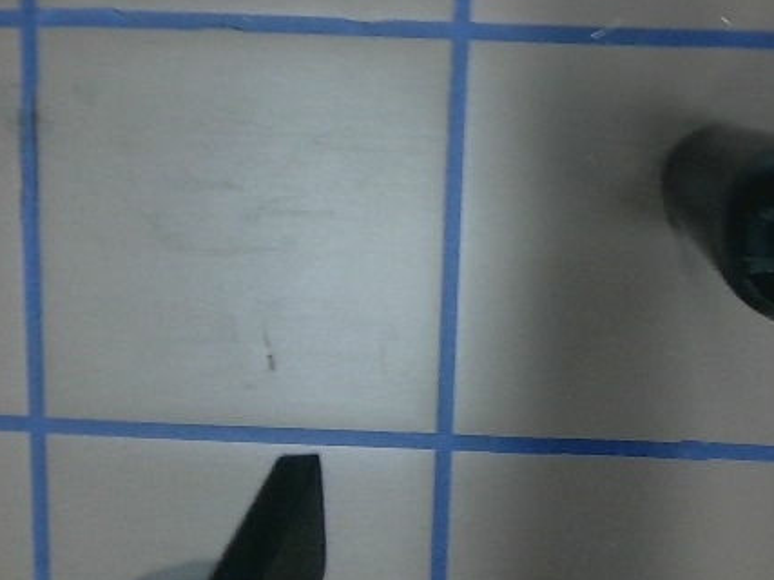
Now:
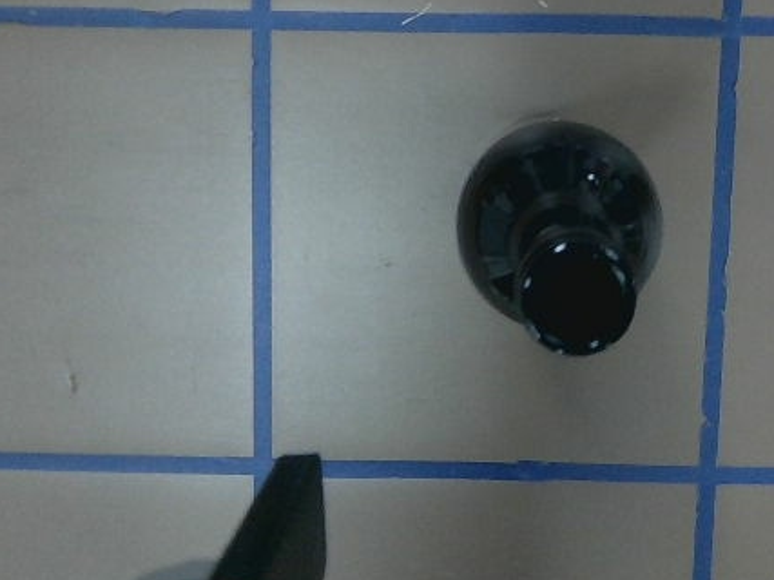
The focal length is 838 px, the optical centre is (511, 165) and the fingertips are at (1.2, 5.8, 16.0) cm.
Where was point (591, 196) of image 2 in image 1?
out of view
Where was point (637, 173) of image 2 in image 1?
out of view
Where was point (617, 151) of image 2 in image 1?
out of view
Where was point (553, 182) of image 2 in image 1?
out of view
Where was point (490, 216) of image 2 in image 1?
[755, 224]
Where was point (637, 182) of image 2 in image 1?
out of view
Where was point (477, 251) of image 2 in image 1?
[738, 251]
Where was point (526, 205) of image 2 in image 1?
out of view
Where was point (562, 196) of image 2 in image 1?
out of view
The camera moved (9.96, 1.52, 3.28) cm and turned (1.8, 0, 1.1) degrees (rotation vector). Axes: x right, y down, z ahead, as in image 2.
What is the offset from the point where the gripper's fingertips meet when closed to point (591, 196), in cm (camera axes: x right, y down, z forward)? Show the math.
Match in image 1: out of view, so can't triangulate
Estimated depth ~ 26.4 cm
Right of the camera = (x - centre x) * depth / focal length = (591 - 511) * 26.4 / 838 = 2.5 cm
Down from the camera = (y - centre y) * depth / focal length = (196 - 165) * 26.4 / 838 = 1.0 cm
Offset = (right, down, depth) - fingertips = (2.5, 1.0, 26.4) - (1.2, 5.8, 16.0) = (1.3, -4.8, 10.4) cm
Between the fingers? no
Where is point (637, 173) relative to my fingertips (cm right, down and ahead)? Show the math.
Match in image 1: out of view, so can't triangulate
Estimated depth ~ 28.6 cm
Right of the camera = (x - centre x) * depth / focal length = (637 - 511) * 28.6 / 838 = 4.3 cm
Down from the camera = (y - centre y) * depth / focal length = (173 - 165) * 28.6 / 838 = 0.3 cm
Offset = (right, down, depth) - fingertips = (4.3, 0.3, 28.6) - (1.2, 5.8, 16.0) = (3.1, -5.5, 12.6) cm
Between the fingers? no
